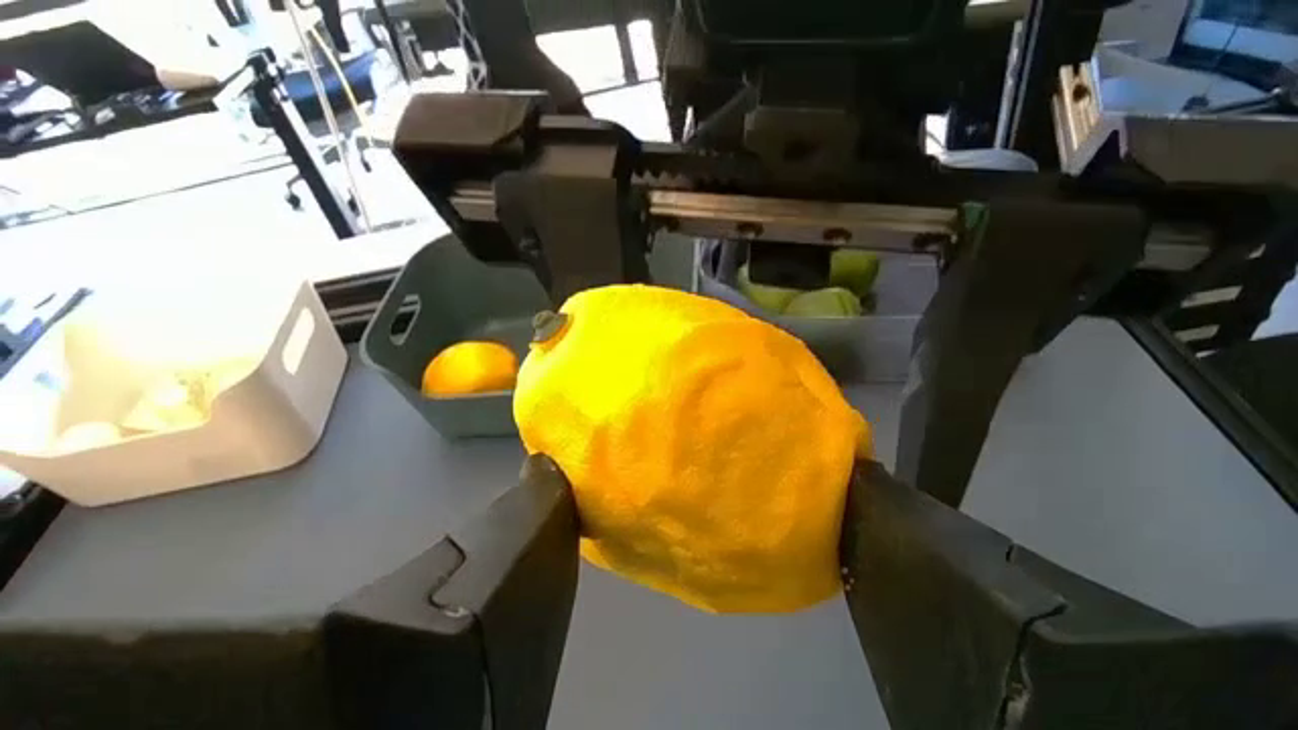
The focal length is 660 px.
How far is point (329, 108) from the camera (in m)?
2.156
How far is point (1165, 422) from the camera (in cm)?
34.5
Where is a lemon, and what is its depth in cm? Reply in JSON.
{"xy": [686, 414], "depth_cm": 8.4}
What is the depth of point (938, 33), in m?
0.120
